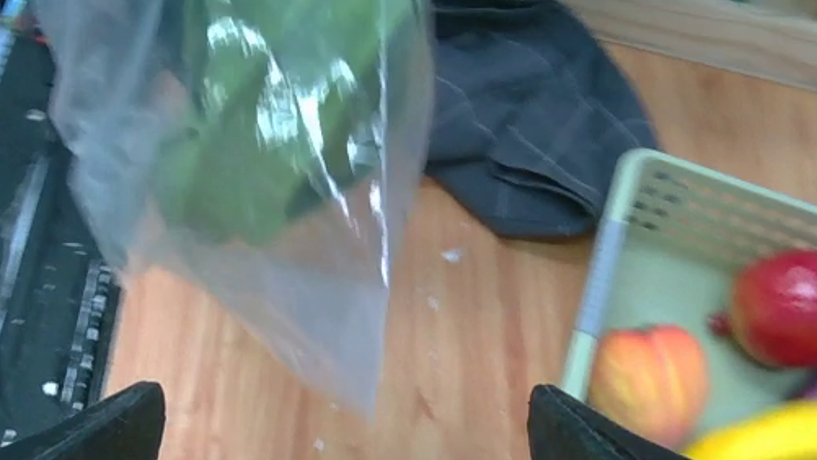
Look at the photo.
In this image, should the gripper shift left or right to widen the gap between itself and the peach? left
Looking across the image horizontally, which side of the dark cloth located at 535,115 are the gripper fingers on? left
To be placed on the dark cloth located at 535,115, does the peach have to go down or up in the frame? up
Does a forward move of 60 mm take the gripper's fingertips past the peach? Reply YES or NO. NO
